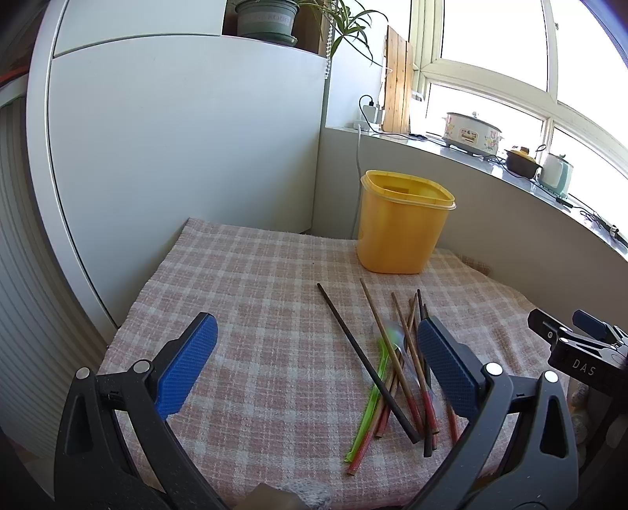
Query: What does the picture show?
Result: A gripper with blue pads reaches over a checked cloth holding a pile of chopsticks and utensils and a yellow tub, with kitchen appliances on a windowsill behind.
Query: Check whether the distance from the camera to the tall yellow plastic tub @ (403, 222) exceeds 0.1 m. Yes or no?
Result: yes
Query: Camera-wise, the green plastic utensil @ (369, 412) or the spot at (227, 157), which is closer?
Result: the green plastic utensil @ (369, 412)
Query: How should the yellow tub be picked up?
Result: Grip it gently by its sides, keeping it upright.
